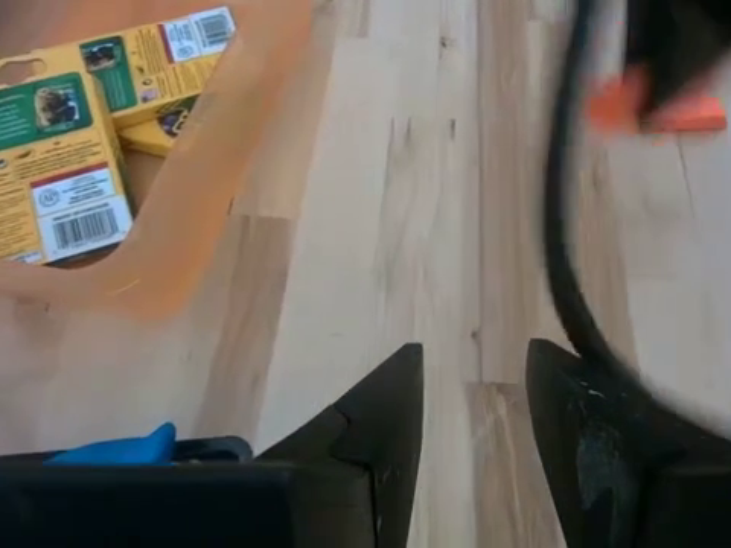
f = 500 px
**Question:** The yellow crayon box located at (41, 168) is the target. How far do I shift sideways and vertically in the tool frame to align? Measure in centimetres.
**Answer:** In the gripper's own frame, pointing the fingers straight at the yellow crayon box located at (41, 168) calls for a shift of 21.1 centimetres to the left and 2.4 centimetres up.

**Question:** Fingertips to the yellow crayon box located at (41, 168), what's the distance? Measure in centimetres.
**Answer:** The fingertips are 26.3 centimetres from the yellow crayon box located at (41, 168).

